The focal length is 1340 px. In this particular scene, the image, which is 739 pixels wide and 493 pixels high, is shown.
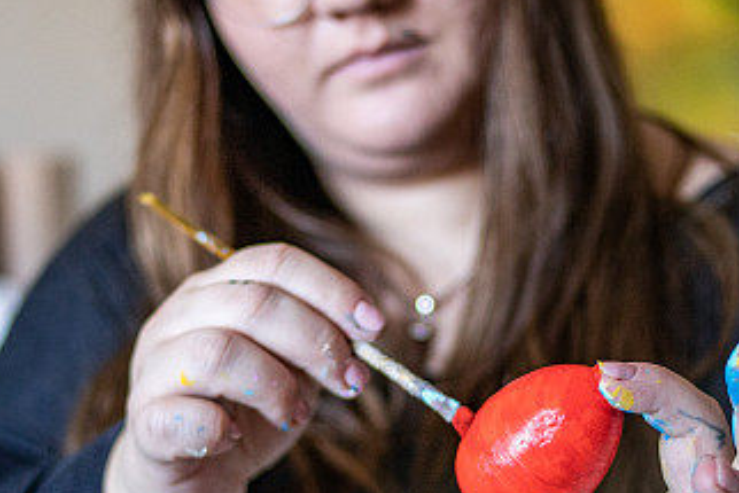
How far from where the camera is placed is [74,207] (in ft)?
5.02

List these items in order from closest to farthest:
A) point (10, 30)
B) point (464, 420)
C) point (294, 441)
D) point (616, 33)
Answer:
point (464, 420) → point (294, 441) → point (616, 33) → point (10, 30)

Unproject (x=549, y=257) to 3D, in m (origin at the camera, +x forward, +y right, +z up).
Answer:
(0.46, 0.06, 0.00)

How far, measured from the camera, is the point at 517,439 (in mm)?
318

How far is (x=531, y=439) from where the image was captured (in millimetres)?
315

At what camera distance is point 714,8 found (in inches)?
87.4

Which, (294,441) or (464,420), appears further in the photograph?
(294,441)

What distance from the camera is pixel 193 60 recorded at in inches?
19.2

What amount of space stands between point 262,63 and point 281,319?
0.43ft

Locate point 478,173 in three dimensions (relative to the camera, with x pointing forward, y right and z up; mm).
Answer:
(477, 39, 26)

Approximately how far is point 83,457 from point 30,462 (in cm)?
13

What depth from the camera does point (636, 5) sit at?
223 centimetres

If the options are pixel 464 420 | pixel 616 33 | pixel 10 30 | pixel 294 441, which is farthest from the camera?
pixel 10 30

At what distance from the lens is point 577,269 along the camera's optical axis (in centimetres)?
46

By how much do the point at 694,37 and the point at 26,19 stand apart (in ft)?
4.70

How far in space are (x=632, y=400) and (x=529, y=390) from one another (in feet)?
0.11

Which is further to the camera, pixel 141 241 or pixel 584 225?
pixel 141 241

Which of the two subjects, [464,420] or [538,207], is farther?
[538,207]

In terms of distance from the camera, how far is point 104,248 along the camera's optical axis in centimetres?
66

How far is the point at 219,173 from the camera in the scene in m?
0.50

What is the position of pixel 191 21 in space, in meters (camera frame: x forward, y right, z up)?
(0.48, -0.06, 0.08)

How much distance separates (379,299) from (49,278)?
0.91 ft

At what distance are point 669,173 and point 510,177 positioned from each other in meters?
0.08
